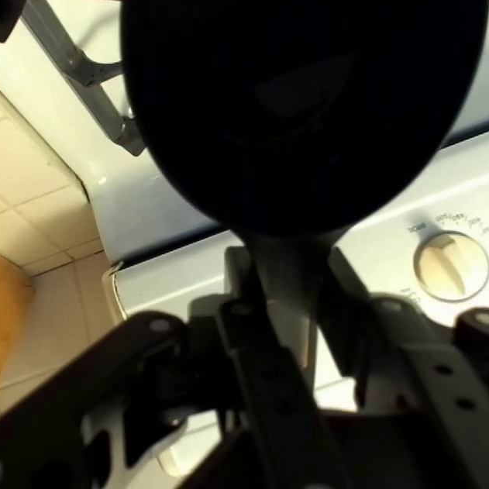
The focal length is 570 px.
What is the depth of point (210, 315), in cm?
13.1
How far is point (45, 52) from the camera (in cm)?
39.7
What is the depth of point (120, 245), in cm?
48.7
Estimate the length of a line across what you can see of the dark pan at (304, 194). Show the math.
True size ≈ 8.3 cm
Edge pixels: (125, 85), (470, 85)
Apparent size = 470 - 125 = 345 px
